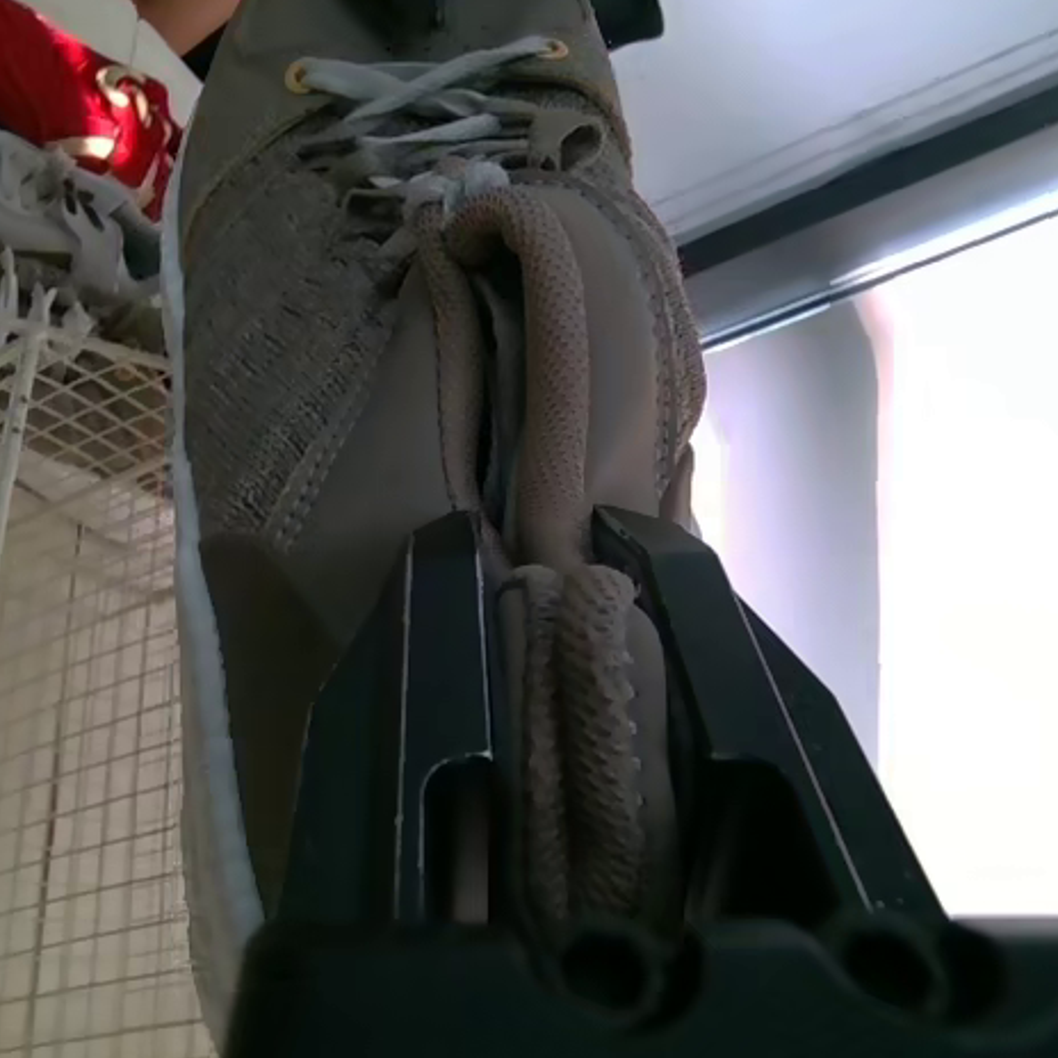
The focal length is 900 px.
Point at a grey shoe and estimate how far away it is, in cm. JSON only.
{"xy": [436, 324], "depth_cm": 10.9}
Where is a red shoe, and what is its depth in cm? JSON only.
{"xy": [5, 62], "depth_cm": 47.1}
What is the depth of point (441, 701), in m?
0.066
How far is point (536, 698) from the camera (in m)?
0.071
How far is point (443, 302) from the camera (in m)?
0.109
